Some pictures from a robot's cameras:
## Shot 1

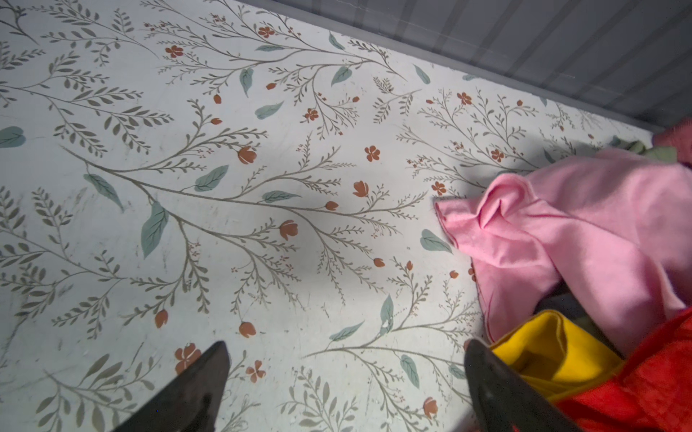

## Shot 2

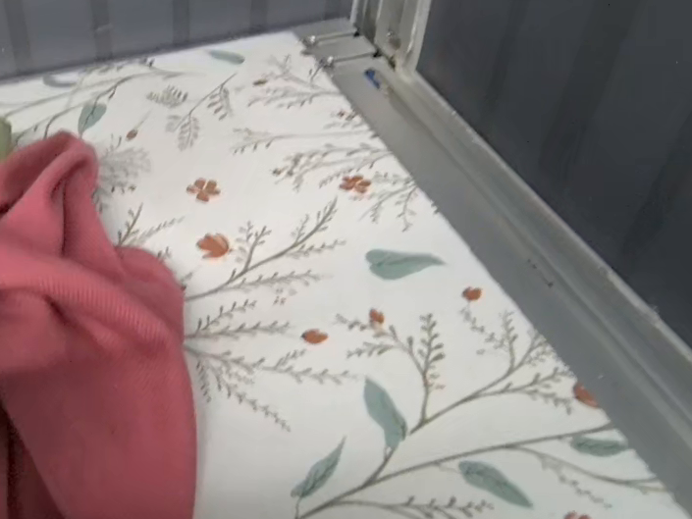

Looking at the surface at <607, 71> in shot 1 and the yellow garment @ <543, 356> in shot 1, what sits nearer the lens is the yellow garment @ <543, 356> in shot 1.
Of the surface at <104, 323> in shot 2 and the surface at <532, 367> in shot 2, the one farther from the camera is the surface at <532, 367> in shot 2.
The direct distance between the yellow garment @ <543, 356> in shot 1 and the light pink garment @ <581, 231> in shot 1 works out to 0.089 m.
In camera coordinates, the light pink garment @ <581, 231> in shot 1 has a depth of 0.167 m.
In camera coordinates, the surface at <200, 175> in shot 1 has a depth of 0.201 m.
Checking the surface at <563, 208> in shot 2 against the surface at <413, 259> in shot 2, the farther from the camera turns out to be the surface at <563, 208> in shot 2.
